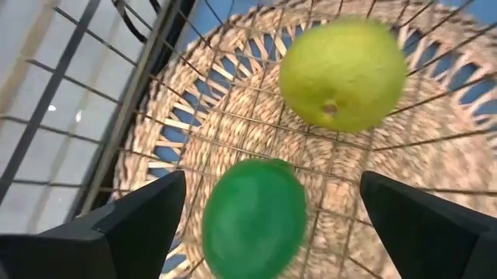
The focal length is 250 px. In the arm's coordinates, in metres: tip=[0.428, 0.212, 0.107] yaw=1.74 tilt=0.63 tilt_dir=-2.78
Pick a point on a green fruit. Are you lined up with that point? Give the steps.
Green fruit: pixel (252, 217)
Where the gripper would land if it went straight down: (278, 193)
Error right in the image ≈ -0.016 m
Error up in the image ≈ -0.014 m
Image right, in the arm's axes = (cos(yaw), sin(yaw)) = (cos(1.74), sin(1.74)) = (-0.168, 0.986)
Image up, in the arm's axes = (-sin(yaw), cos(yaw)) = (-0.986, -0.168)
Move = error right × image right + error up × image up = -0.016 × (-0.168, 0.986) + (-0.014) × (-0.986, -0.168) = (0.016, -0.013) m
New position = tip + move = (0.428, 0.212) + (0.016, -0.013) = (0.444, 0.199) m
Distance to move = √(0.016² + (-0.013)²) = 0.021 m
Lined up (within 0.02 m)? 0.021 ≥ 0.02, so no
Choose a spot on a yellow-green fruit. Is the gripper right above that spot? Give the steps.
Yellow-green fruit: pixel (342, 74)
Where the gripper would land if it went straight down: (278, 193)
Error right in the image ≈ 0.041 m
Error up in the image ≈ 0.069 m
Image right, in the arm's axes = (cos(yaw), sin(yaw)) = (cos(1.74), sin(1.74)) = (-0.168, 0.986)
Image up, in the arm's axes = (-sin(yaw), cos(yaw)) = (-0.986, -0.168)
Move = error right × image right + error up × image up = 0.041 × (-0.168, 0.986) + 0.069 × (-0.986, -0.168) = (-0.075, 0.029) m
New position = tip + move = (0.428, 0.212) + (-0.075, 0.029) = (0.353, 0.241) m
Distance to move = √((-0.075)² + 0.029²) = 0.080 m
Lined up (within 0.02 m)? 0.080 ≥ 0.02, so no
